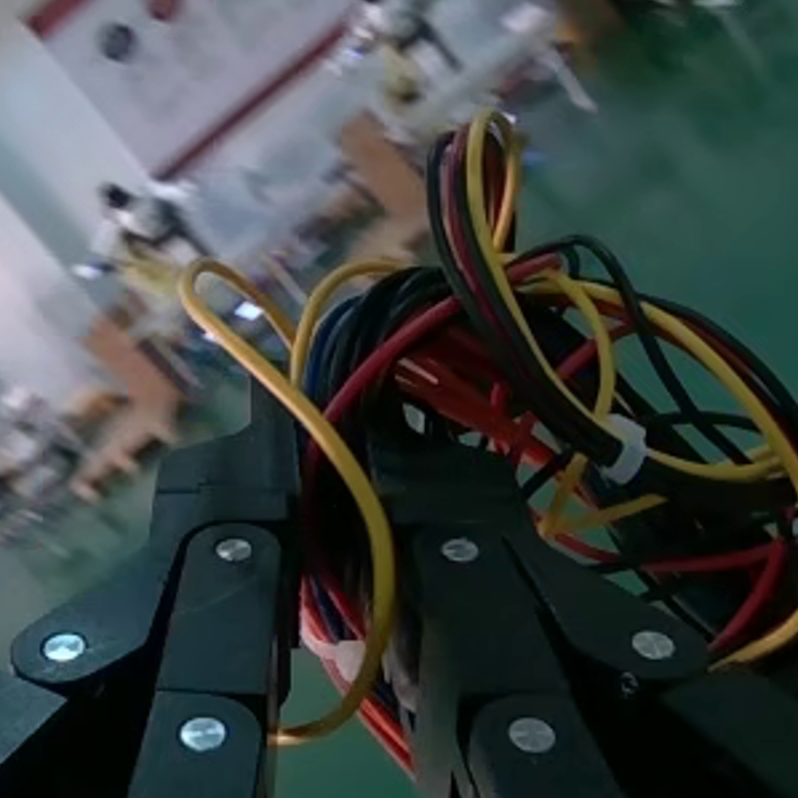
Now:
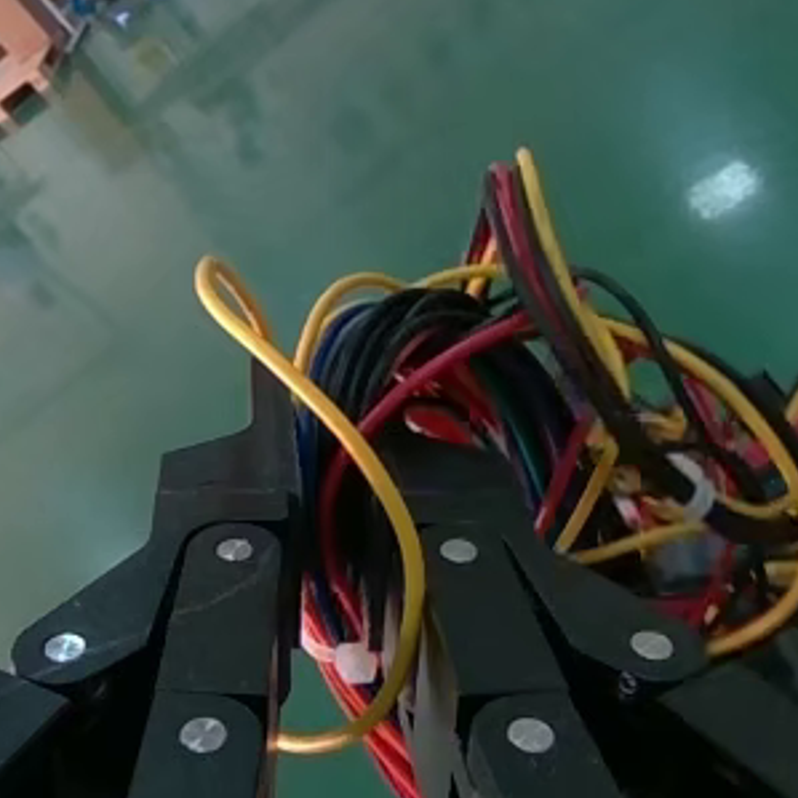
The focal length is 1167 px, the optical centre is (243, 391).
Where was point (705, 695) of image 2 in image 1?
on the gripper
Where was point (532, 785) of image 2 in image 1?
on the gripper
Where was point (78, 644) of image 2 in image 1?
on the gripper
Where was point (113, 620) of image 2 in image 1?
on the gripper
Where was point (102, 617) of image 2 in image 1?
on the gripper
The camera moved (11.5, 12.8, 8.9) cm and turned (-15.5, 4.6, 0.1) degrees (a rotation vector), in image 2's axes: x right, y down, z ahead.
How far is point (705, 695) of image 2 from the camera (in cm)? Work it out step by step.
In image 1: it moves with the camera, so can't triangulate
Depth by eye ~ 9.8 cm
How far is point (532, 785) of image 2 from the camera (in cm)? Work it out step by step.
In image 1: it moves with the camera, so can't triangulate
Depth by eye ~ 8.7 cm
